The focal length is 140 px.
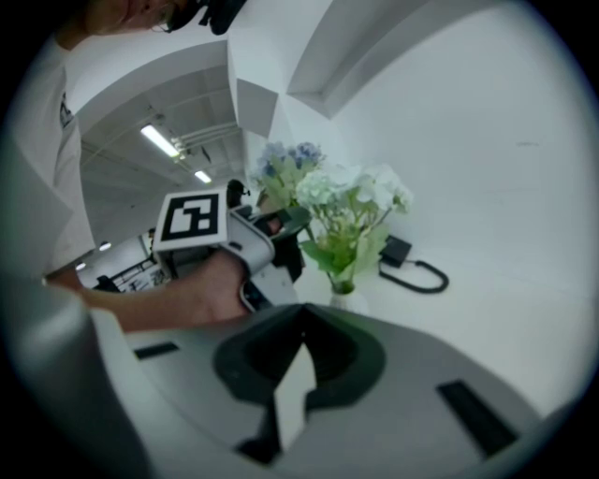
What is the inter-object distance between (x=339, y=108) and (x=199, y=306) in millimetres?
697

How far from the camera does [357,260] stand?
150 mm

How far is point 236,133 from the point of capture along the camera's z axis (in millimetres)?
2531

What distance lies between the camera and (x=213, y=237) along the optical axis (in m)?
0.10

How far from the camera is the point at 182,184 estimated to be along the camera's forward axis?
3896 mm

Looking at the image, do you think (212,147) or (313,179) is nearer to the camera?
(313,179)

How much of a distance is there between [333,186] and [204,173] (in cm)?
548.1

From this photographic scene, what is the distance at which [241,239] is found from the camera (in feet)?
0.37

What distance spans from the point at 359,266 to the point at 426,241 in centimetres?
35.3

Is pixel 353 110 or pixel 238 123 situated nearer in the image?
pixel 353 110

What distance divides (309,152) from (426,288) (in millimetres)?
372

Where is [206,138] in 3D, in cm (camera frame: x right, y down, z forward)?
(-199.2, -201.5, 229.7)

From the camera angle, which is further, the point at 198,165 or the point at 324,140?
the point at 198,165

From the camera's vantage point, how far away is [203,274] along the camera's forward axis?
0.10m

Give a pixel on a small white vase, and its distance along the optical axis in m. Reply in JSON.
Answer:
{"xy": [348, 300], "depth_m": 0.171}

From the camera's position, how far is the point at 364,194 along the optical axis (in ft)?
0.40

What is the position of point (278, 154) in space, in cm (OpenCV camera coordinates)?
(-3.6, -13.0, 21.0)

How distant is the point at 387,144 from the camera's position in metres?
0.35
